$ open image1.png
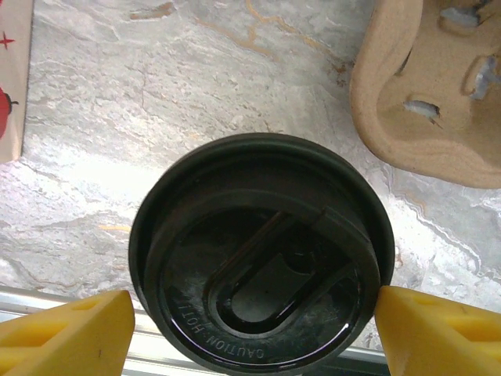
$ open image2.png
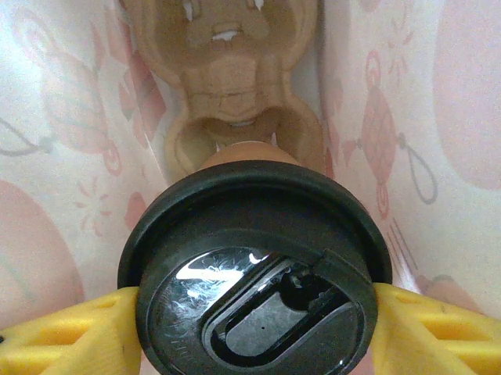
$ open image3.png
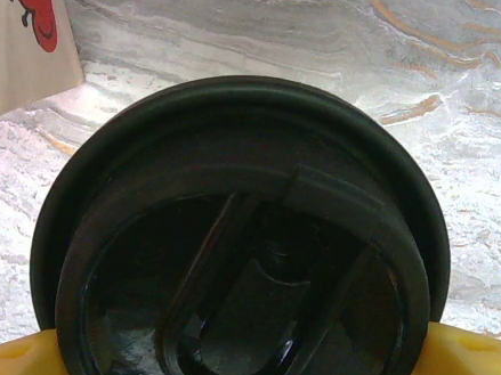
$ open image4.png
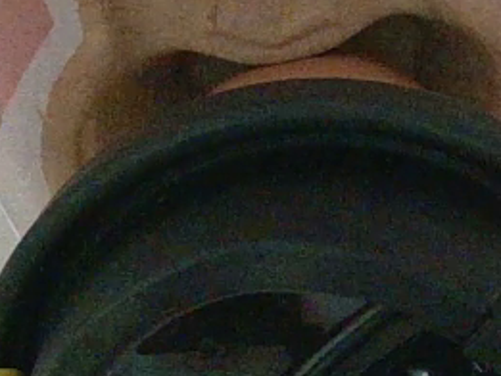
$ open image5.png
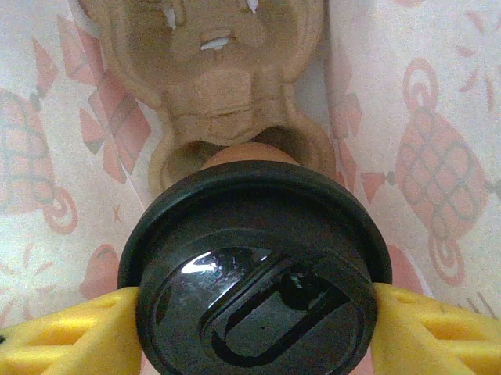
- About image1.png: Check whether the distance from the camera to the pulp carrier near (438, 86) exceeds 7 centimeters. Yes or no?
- yes
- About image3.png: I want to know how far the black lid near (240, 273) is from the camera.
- About 7.8 centimeters from the camera.
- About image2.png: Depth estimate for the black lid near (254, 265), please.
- 7.6 centimeters, roughly.
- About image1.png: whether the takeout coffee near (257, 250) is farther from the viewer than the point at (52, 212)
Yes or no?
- no
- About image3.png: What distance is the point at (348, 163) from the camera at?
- The point at (348, 163) sits about 7.8 centimeters away.
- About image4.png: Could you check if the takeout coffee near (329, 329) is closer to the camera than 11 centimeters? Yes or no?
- yes
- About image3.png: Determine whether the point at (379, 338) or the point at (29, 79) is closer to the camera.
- It looks like the point at (379, 338) is nearer.
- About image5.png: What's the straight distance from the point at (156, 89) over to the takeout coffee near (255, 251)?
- I get 11.4 centimeters.
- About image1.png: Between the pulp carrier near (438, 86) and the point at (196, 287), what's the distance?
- ~16.6 centimeters
